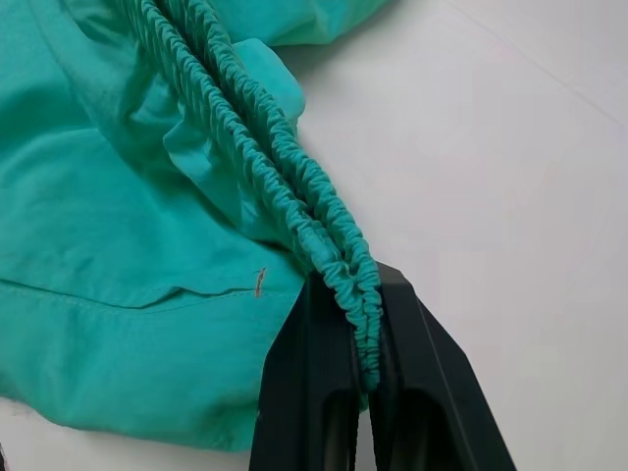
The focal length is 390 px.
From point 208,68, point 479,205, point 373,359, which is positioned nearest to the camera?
point 373,359

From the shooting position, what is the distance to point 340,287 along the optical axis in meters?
0.069

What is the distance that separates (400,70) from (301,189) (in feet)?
0.644

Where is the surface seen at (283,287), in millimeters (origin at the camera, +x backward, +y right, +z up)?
(-110, -7, -15)

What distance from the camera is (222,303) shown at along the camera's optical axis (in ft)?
0.372

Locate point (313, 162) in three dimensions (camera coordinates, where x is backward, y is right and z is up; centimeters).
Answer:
(-8.0, 0.1, 1.5)

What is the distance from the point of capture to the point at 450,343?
0.214ft

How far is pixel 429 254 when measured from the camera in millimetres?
186

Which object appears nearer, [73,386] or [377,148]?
[73,386]

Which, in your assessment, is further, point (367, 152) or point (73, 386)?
point (367, 152)

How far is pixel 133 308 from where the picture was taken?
0.118 metres

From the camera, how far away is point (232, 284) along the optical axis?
115 millimetres

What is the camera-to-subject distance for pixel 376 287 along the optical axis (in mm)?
71

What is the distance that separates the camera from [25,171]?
13.1cm

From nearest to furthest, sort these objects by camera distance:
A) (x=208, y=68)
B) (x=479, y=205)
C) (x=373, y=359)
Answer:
1. (x=373, y=359)
2. (x=208, y=68)
3. (x=479, y=205)

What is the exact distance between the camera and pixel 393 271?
75 mm

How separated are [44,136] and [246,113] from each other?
9.3 centimetres

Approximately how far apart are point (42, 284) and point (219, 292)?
0.192ft

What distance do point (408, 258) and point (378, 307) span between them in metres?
0.119

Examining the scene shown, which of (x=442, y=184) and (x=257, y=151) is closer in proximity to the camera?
(x=257, y=151)

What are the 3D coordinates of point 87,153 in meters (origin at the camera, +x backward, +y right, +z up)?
(-0.135, -0.078, 0.029)

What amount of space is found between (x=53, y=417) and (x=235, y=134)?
0.100 m
